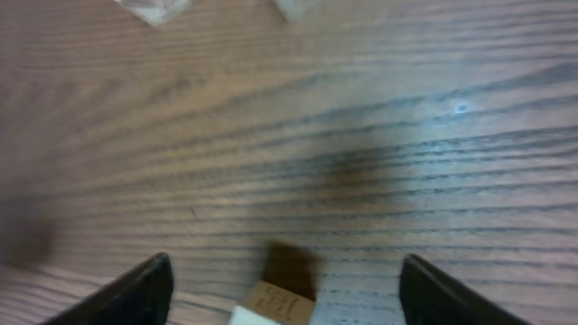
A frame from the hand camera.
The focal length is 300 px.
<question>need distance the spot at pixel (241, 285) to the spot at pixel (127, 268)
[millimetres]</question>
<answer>73</answer>
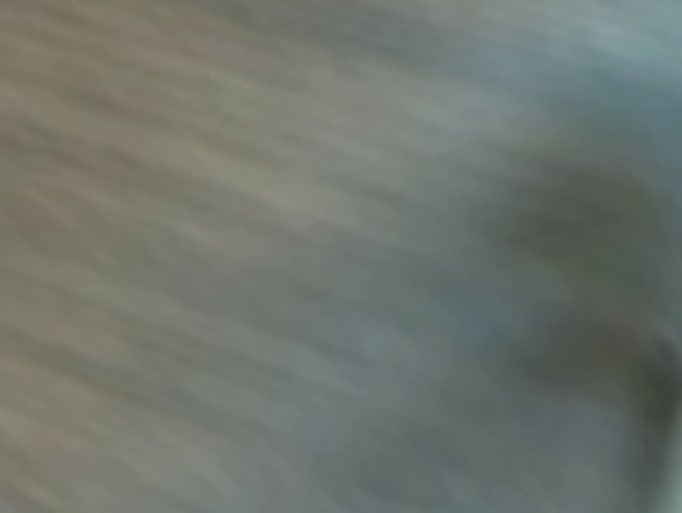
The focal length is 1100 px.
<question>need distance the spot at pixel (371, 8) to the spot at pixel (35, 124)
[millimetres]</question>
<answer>56</answer>
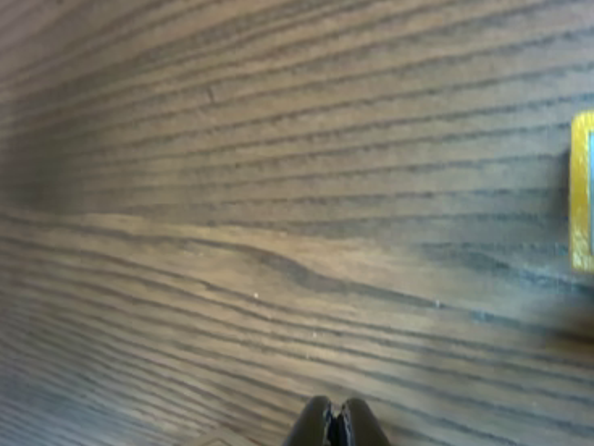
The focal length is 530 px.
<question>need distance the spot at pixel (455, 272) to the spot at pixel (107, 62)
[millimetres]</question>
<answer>152</answer>
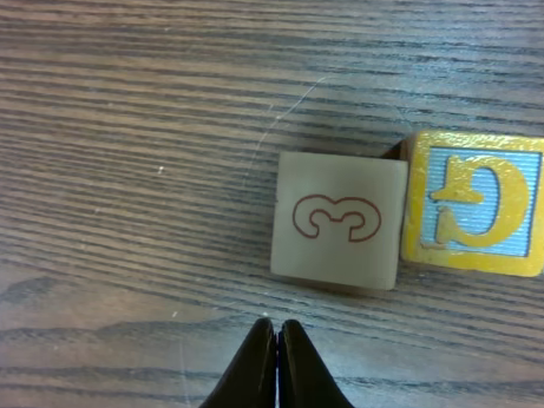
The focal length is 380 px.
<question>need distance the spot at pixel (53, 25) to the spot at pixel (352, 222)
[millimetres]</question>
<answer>123</answer>
